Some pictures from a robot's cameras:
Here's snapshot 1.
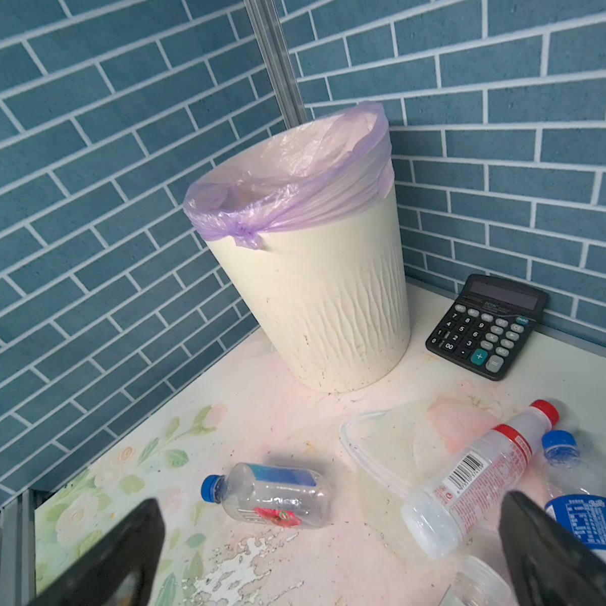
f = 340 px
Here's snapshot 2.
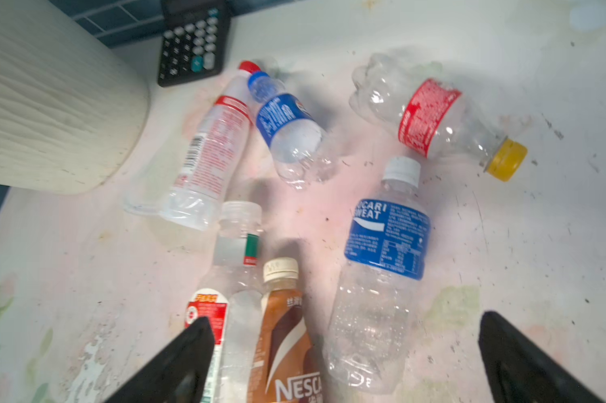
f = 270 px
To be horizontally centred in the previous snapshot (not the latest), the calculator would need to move left.
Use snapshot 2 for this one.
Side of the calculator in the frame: left.
